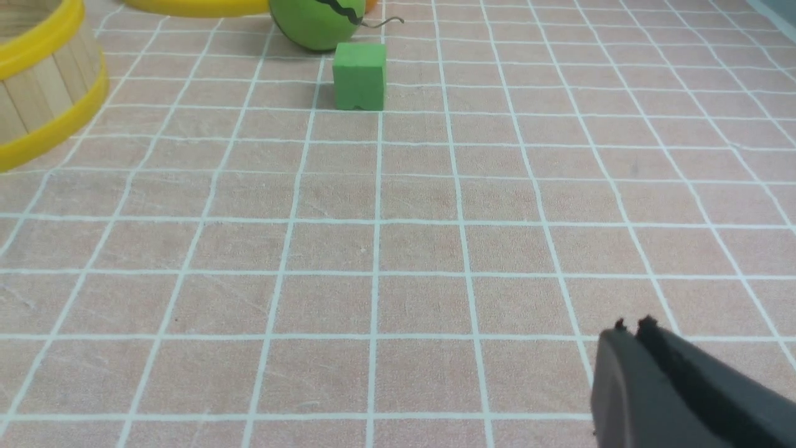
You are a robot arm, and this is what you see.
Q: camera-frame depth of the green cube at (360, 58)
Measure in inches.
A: 15.5 in
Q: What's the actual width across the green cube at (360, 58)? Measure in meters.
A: 0.036 m
